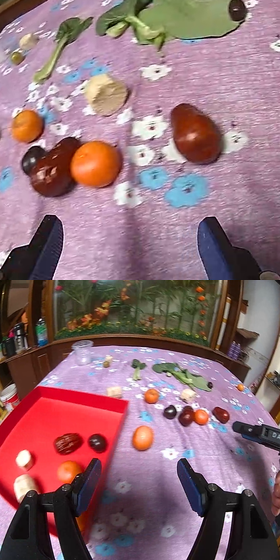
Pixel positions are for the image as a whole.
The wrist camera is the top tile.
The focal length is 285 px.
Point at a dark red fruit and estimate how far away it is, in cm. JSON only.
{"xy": [52, 172], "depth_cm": 19.9}
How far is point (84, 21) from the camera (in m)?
0.423
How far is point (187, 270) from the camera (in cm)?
14.0
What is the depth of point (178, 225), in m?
0.159
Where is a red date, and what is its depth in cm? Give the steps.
Location: (194, 133)
Endpoints: (178, 151), (211, 118)
Apparent size = √((211 - 178)² + (151 - 118)²) = 47 px
Actual size ≈ 2.8 cm
Distance = focal length × actual size / apparent size = 285 × 2.8 / 47 = 17.0 cm
